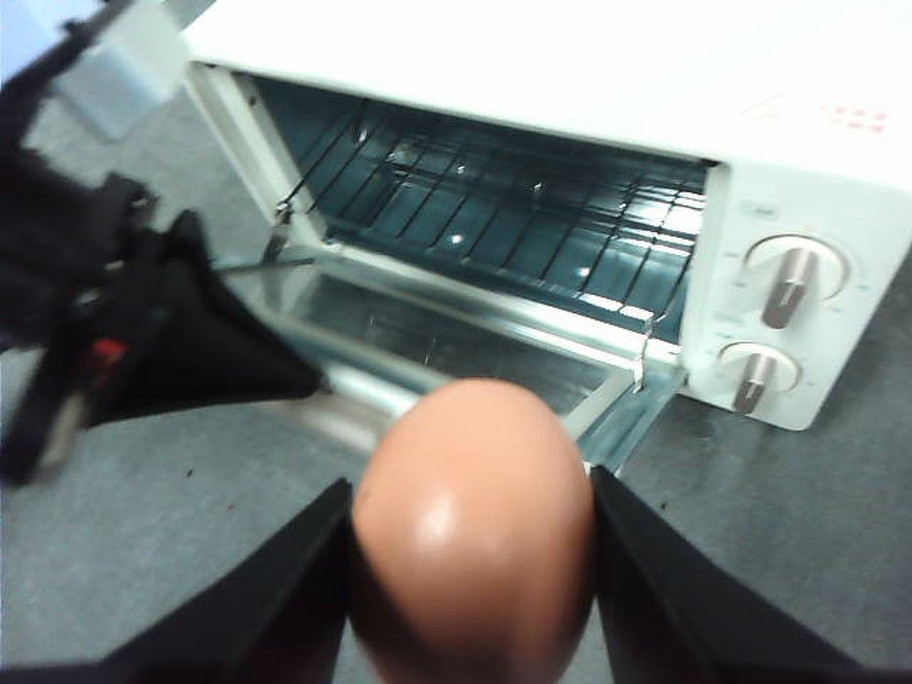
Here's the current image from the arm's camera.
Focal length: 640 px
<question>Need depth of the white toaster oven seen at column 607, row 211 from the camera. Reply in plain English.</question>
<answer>Seen from the camera, the white toaster oven seen at column 607, row 211 lies at a depth of 45.5 cm.</answer>
